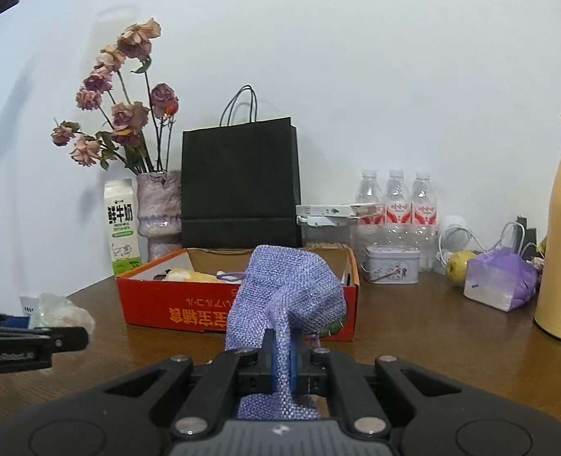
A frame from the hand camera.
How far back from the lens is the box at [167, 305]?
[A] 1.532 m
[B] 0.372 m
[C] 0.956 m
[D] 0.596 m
B
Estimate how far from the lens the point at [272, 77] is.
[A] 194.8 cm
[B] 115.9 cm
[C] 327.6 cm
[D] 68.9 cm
D
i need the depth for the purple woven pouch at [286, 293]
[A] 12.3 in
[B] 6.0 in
B
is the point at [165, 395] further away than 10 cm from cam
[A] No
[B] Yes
A
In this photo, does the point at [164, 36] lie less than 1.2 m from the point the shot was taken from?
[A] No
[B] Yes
B
